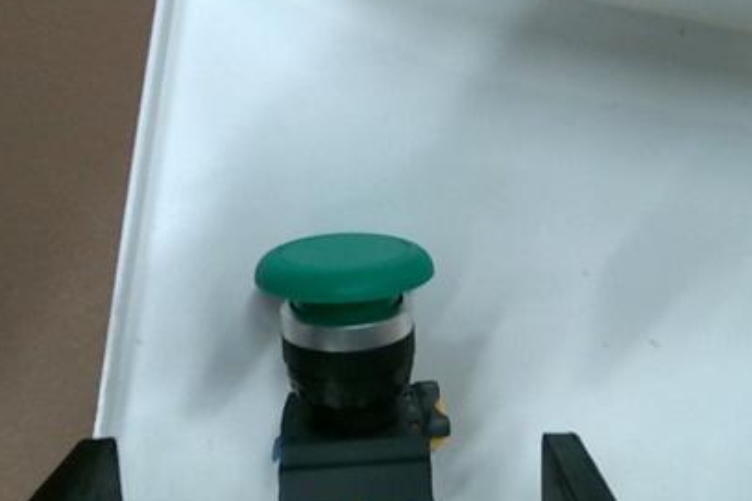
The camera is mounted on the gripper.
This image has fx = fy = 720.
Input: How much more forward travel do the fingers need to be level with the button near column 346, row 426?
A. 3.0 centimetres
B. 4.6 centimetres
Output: A. 3.0 centimetres
